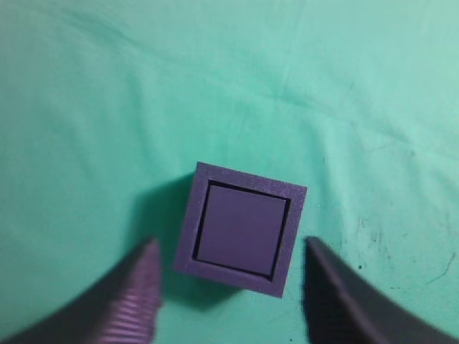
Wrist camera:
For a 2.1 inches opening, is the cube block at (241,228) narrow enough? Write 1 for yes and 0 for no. 0
